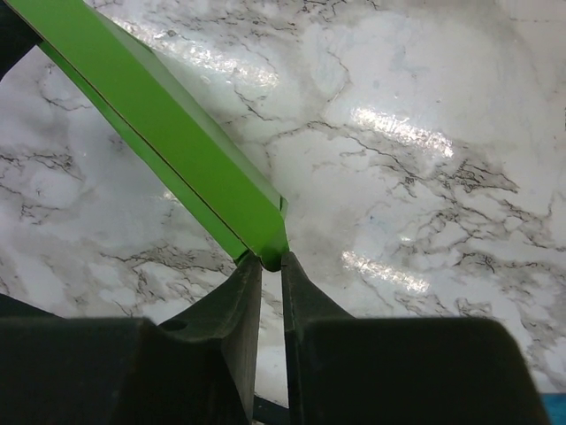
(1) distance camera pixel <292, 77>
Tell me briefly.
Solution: I'd say 209 millimeters.
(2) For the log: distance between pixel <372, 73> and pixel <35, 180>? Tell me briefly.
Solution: That's roughly 231 millimeters.
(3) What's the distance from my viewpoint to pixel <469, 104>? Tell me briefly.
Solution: Roughly 205 millimeters.
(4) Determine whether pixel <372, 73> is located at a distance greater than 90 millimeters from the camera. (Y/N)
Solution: Y
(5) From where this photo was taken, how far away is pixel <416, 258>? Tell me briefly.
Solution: Maybe 227 millimeters.
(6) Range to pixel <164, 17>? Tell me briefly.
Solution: 206 millimeters from the camera.
